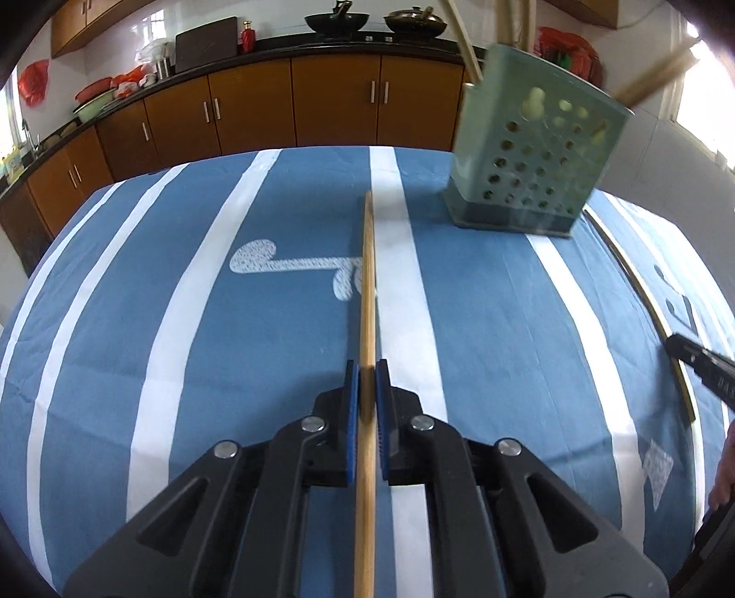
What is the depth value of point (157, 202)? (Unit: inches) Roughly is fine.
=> Maybe 9 in.
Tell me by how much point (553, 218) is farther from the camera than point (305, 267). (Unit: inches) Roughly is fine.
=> It's 1 in farther away.
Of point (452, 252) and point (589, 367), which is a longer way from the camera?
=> That's point (452, 252).
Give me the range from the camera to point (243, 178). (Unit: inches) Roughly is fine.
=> 10 in, roughly.
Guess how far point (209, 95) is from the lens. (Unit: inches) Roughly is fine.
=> Point (209, 95) sits about 33 in away.
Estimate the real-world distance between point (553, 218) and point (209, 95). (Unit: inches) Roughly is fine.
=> Looks like 53 in.
